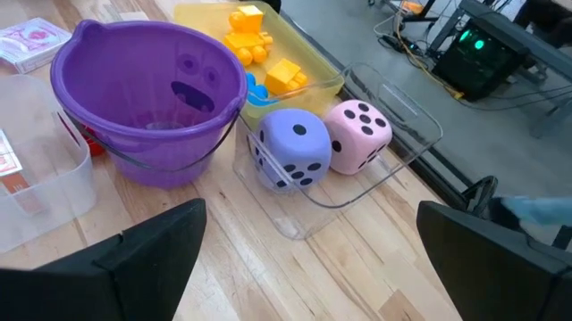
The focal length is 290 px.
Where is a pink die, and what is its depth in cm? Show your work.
Location: (357, 134)
Edge pixels: (353, 100), (364, 167)
Size in the image = sqrt((364 - 353)**2 + (167 - 100)**2) = 68 px
Real size ~ 9.7 cm
Distance = focal length * real size / size in the image = 290 * 9.7 / 68 = 41.4 cm
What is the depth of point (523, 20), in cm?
258.1
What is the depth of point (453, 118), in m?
2.304
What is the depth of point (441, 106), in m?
2.363
